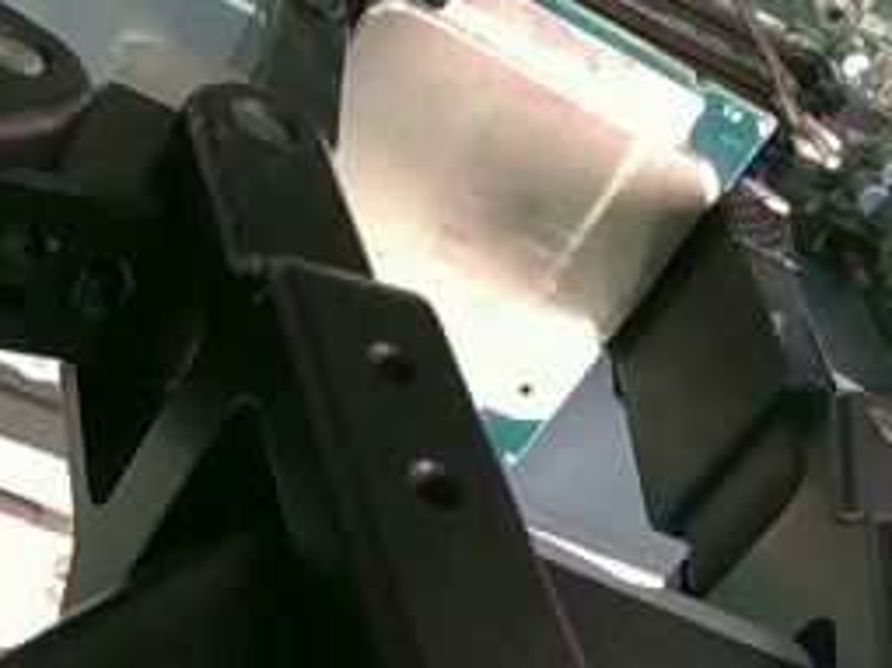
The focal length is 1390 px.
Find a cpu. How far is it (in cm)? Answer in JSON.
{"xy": [501, 169], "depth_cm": 14.8}
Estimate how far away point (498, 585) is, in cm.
7.6
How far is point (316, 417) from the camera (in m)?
0.08
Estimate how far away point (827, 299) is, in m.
0.34
